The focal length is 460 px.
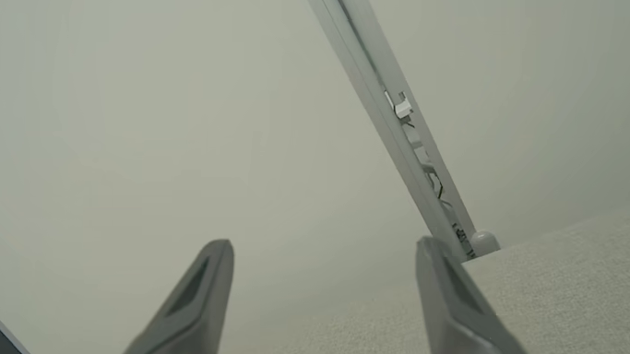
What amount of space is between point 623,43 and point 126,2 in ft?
2.331

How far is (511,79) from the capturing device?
0.634m

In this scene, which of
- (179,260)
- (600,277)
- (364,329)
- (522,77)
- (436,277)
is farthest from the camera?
(179,260)

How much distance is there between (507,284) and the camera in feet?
1.212

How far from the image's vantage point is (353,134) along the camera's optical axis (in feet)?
2.310

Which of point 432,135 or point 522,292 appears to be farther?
point 432,135

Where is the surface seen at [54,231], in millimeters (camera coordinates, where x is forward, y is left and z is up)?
(887, 507, -107)

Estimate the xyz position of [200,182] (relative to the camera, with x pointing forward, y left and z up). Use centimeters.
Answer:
(78.5, 19.7, -1.1)

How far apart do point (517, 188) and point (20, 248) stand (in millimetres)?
938

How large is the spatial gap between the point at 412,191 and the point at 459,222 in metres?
0.093

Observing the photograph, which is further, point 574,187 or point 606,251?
point 574,187

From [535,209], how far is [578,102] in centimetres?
17.0

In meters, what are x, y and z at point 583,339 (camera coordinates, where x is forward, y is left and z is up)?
(0.277, -0.164, -0.100)

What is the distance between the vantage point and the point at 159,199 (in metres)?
0.814

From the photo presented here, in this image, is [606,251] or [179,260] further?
[179,260]

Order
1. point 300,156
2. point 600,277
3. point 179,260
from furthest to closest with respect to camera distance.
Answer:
point 179,260, point 300,156, point 600,277

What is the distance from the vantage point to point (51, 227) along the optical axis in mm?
883

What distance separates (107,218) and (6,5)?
394mm

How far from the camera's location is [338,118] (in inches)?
27.59

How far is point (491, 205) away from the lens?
0.708 m

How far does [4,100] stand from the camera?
0.806 m

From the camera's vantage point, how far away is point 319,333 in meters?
0.461

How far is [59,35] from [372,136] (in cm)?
53.6
